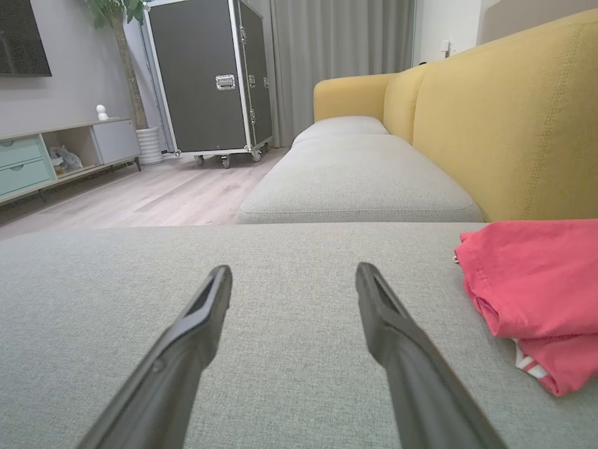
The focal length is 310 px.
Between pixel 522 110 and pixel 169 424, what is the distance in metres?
0.716

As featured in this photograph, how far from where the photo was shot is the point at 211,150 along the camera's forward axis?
279.9cm

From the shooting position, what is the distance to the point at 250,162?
3002 millimetres

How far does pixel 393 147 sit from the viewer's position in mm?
1160

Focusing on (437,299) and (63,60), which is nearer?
(437,299)

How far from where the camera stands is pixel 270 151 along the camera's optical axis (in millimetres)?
3559

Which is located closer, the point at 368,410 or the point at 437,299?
the point at 368,410

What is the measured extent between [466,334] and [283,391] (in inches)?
6.04

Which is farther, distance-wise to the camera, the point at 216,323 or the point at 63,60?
the point at 63,60

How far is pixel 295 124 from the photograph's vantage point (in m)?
3.716

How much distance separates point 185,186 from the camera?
234.5 cm

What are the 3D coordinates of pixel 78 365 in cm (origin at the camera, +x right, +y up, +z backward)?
(-18.2, -11.5, -23.4)

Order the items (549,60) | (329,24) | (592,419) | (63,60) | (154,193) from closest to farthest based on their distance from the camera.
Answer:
(592,419) → (549,60) → (154,193) → (63,60) → (329,24)

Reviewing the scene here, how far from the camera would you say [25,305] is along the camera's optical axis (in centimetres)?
31.5

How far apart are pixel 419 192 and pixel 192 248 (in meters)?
0.503

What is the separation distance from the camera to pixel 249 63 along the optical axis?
8.917ft

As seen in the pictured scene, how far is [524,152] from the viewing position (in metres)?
0.572

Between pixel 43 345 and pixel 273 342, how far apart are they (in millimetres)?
211

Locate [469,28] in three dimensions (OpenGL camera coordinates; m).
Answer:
(0.897, 1.025, -1.683)

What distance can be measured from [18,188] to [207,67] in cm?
160.5

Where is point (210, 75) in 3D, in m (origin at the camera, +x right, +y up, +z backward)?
(-0.722, 1.202, -2.555)

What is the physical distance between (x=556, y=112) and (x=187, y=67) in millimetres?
2667

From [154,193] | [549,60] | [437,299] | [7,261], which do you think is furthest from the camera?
[154,193]
